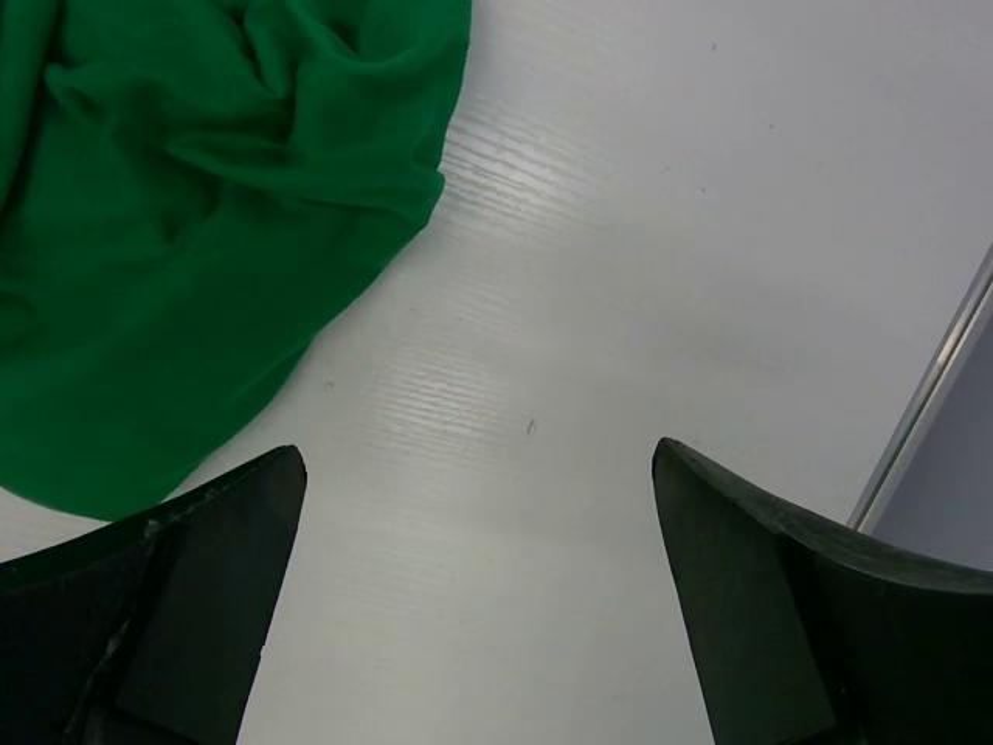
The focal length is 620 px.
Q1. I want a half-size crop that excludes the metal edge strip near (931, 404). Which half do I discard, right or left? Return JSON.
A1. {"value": "right"}

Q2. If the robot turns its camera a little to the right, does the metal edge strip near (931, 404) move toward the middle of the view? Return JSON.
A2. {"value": "yes"}

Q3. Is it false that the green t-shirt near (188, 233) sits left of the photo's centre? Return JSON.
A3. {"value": "no"}

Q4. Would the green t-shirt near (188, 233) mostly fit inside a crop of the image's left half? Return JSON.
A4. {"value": "yes"}

